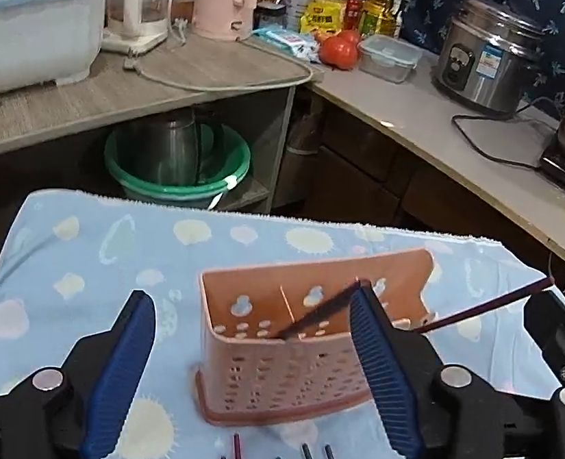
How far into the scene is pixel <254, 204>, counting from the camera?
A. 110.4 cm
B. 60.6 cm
A

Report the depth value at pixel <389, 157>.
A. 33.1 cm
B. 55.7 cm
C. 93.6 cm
C

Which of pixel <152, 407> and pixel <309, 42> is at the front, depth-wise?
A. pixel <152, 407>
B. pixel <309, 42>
A

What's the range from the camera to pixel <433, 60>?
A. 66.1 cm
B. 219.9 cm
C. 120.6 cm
C

